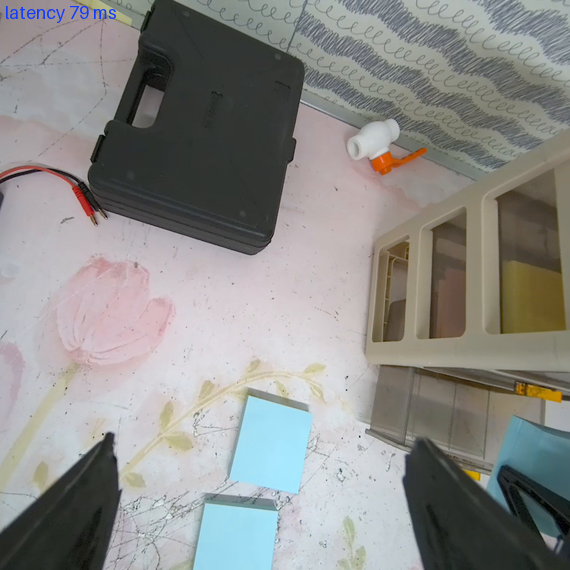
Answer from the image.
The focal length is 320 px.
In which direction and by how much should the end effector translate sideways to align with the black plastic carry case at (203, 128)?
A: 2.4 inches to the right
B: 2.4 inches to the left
B
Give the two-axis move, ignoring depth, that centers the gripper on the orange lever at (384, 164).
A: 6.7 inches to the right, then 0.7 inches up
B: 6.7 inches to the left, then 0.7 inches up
A
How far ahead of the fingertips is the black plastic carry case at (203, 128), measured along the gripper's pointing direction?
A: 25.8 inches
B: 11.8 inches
B
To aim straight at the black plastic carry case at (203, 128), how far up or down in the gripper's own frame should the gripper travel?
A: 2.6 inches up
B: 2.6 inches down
A
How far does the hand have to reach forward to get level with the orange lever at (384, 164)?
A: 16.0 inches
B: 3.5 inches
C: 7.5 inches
A
